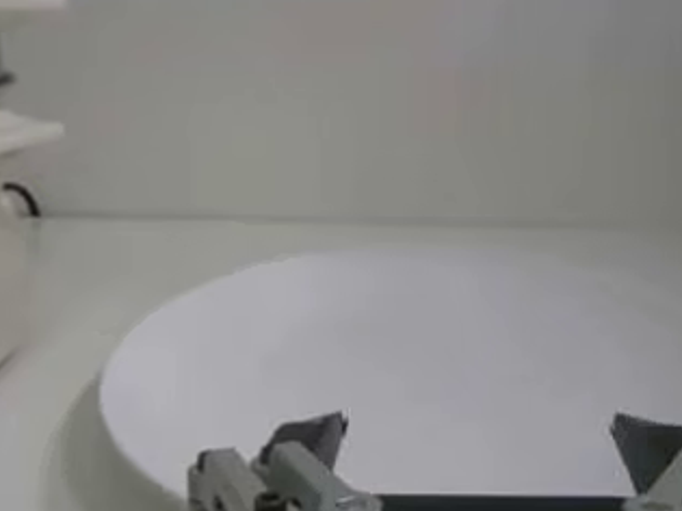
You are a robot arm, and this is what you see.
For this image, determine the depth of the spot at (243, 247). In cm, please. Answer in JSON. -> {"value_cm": 61}
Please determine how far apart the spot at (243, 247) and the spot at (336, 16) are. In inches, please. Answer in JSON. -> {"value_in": 8}
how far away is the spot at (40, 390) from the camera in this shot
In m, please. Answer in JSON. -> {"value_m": 0.39}
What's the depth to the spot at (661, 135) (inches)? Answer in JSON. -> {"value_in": 24}
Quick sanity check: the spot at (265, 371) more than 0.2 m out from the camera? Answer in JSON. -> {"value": true}
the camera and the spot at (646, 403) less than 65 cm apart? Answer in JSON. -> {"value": true}
